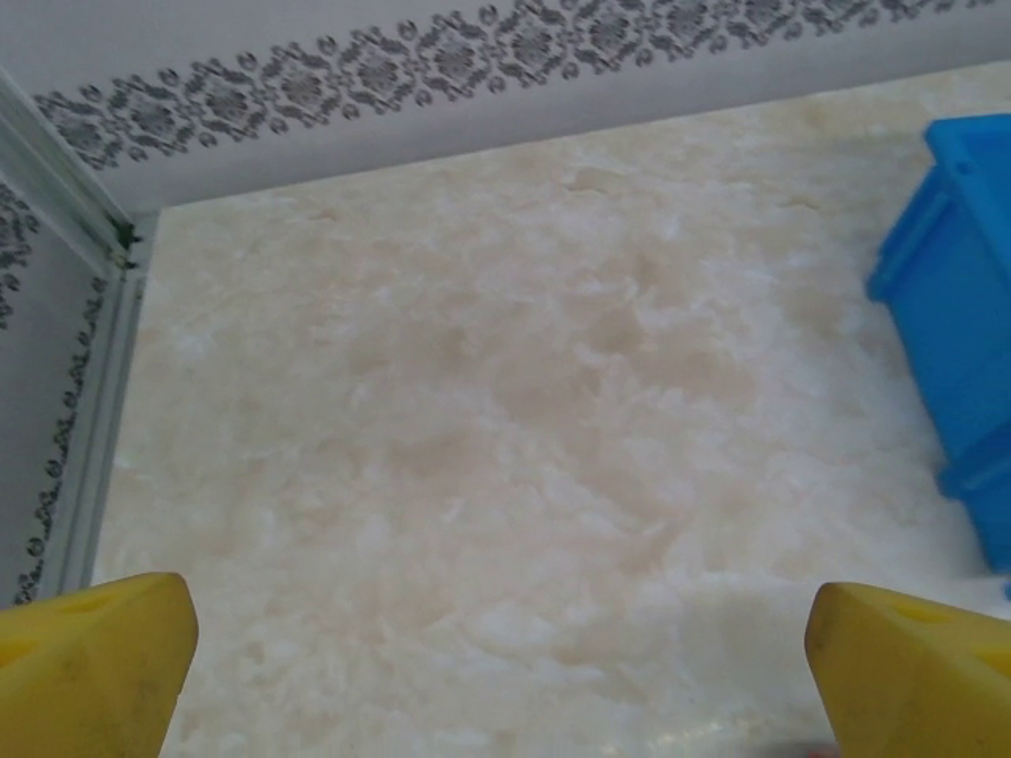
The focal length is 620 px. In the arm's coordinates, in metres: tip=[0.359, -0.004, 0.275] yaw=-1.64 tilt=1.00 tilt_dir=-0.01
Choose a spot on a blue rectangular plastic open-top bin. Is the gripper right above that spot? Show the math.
Blue rectangular plastic open-top bin: at (942, 275)
Going straight down, the gripper lands at: (542, 711)
Error right in the picture ~ 0.230 m
Error up in the picture ~ 0.209 m
Picture right, in the arm's axes = (cos(yaw), sin(yaw)) = (cos(-1.64), sin(-1.64)) = (-0.069, -0.998)
Picture up, in the arm's axes = (-sin(yaw), cos(yaw)) = (0.998, -0.069)
Move = error right * picture right + error up * picture up = 0.230 * (-0.069, -0.998) + 0.209 * (0.998, -0.069) = (0.193, -0.244) m
Goal = tip + move = (0.359, -0.004) + (0.193, -0.244) = (0.552, -0.248) m
Length of the move = sqrt(0.193**2 + (-0.244)**2) = 0.311 m
Lined up (within 0.02 m)? 0.311 >= 0.02, so no
